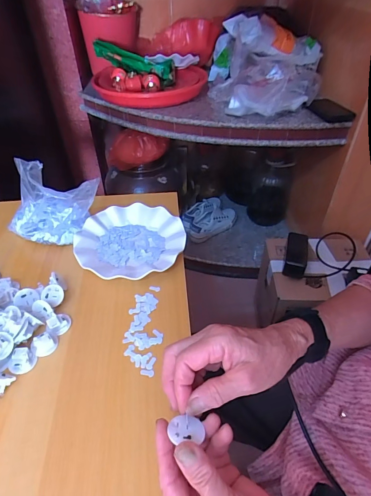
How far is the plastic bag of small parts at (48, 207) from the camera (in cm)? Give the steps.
Edge pixels: (13, 160), (98, 185)
Actual span ≈ 14.9 cm
Span in pixels = sqrt((98 - 13)^2 + (185 - 160)^2) = 89 px
Focal length ≈ 320 px
Distance from the camera = focal length * actual span / span in pixels = 320 * 14.9 / 89 = 53.6 cm
